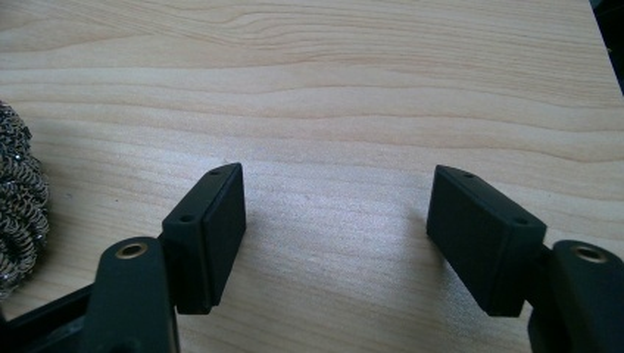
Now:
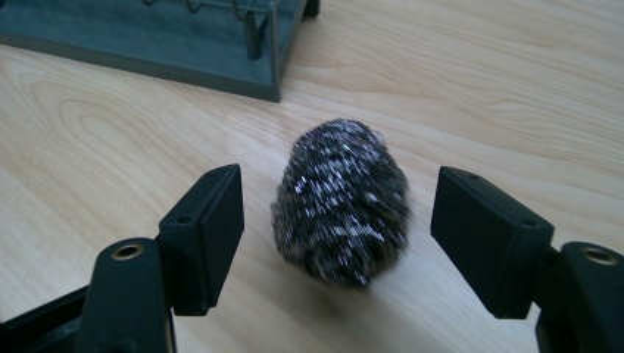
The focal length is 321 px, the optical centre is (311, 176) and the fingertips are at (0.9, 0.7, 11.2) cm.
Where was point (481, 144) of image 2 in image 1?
[212, 70]
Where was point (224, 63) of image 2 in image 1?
out of view
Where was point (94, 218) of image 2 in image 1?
out of view
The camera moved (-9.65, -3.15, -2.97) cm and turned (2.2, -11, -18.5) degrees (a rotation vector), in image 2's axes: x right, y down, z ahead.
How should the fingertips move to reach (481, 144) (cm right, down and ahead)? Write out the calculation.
Match in image 1: (212, 70)
Lens distortion: small
Corrected for the turn = (212, 70) rotated by (-2.2, 11, 18.5) degrees = (311, 71)
Shift in x = 311 − 481 = -170 px
Pixels from centre = 311 − 311 = 0 px
Depth = (focal length × move right − pixels from centre × move ahead) ÷ shift = (321 × (-9.65) − 0 × (-2.97)) ÷ (-170) = (-3097.65 − 0) ÷ (-170) = -3097.65 ÷ (-170) = 18.2 cm
Right of the camera = (x − centre x) × depth ÷ focal length = (481 − 311) × 18.2 ÷ 321 = 9.6 cm
Down from the camera = (y − centre y) × depth ÷ focal length = (144 − 176) × 18.2 ÷ 321 = -1.8 cm
Offset = (right, down, depth) − fingertips = (9.6, -1.8, 18.2) − (0.9, 0.7, 11.2) = (8.7, -2.5, 7.0) cm
Is that point where the fingertips would close? no
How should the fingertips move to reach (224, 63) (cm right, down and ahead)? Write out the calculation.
Match in image 1: out of view, so can't triangulate
Depth by eye ≈ 19.0 cm
Right of the camera = (x − centre x) × depth ÷ focal length = (224 − 311) × 19.0 ÷ 321 = -5.1 cm
Down from the camera = (y − centre y) × depth ÷ focal length = (63 − 176) × 19.0 ÷ 321 = -6.7 cm
Offset = (right, down, depth) − fingertips = (-5.1, -6.7, 19.0) − (0.9, 0.7, 11.2) = (-6.0, -7.4, 7.8) cm
Is that point where the fingertips would close? no
